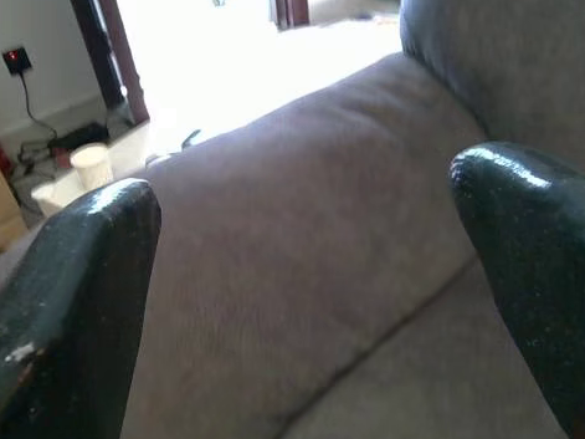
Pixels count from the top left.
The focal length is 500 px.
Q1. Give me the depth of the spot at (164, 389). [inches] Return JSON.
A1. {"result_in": 13.7}

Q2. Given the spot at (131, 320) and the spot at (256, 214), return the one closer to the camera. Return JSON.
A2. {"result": "spot at (131, 320)"}

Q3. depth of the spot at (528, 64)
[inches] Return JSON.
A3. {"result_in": 20.4}

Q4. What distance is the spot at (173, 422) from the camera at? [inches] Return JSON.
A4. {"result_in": 13.7}

